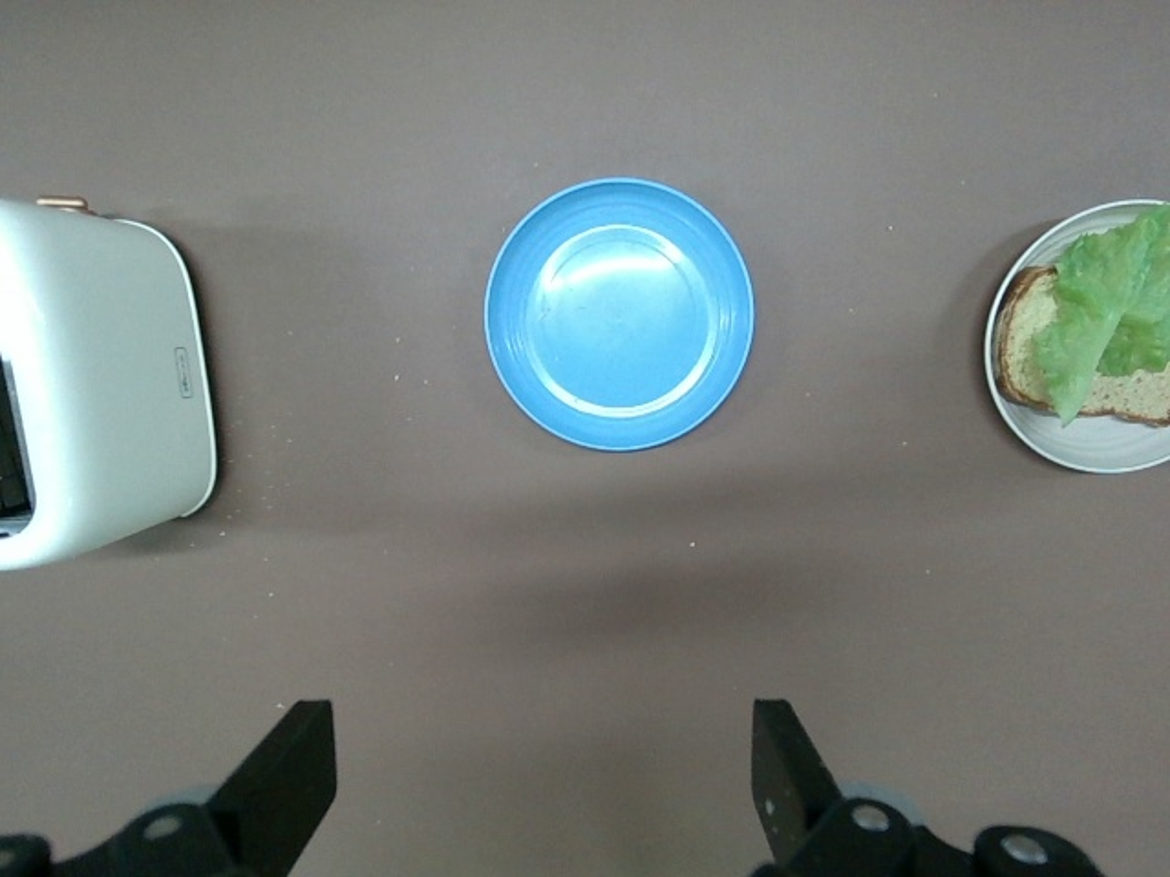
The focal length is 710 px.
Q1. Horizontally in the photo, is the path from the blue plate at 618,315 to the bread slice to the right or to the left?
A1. Right

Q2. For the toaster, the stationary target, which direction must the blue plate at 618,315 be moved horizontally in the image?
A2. Left

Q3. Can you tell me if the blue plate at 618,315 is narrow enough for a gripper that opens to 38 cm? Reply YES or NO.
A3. YES

